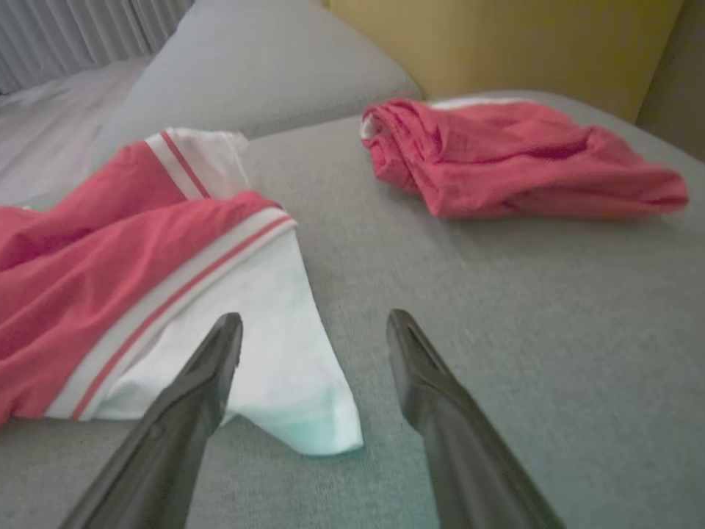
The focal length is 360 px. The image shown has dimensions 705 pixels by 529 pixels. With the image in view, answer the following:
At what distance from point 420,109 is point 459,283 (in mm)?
108

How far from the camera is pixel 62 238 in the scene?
0.621ft

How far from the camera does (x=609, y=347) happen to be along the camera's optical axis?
16.9 centimetres

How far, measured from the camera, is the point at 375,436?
0.482 ft

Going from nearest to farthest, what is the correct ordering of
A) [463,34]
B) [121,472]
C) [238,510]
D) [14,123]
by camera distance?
[121,472], [238,510], [463,34], [14,123]

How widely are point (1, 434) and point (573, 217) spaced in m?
0.336

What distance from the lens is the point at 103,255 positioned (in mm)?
164

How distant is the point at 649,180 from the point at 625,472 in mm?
152

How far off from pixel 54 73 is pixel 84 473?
407.6cm

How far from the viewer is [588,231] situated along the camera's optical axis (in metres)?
0.225

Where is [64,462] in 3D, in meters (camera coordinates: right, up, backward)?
(-0.131, -0.090, -0.141)

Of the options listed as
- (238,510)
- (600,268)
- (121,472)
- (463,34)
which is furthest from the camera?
(463,34)

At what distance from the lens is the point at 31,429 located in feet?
0.496

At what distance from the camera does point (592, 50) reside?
1.685 ft

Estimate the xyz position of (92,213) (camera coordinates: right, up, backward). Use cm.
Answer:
(-14.7, 3.0, -19.0)

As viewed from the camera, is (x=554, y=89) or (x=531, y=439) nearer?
(x=531, y=439)

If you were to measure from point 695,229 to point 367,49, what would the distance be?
60.5 cm

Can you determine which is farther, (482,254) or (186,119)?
(186,119)

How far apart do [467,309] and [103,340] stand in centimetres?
17.6

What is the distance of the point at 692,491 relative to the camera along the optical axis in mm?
127

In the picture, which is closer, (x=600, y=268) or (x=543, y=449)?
(x=543, y=449)

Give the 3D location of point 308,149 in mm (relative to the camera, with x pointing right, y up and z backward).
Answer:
(-40, 104, -336)

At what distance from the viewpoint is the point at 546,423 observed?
0.483 ft
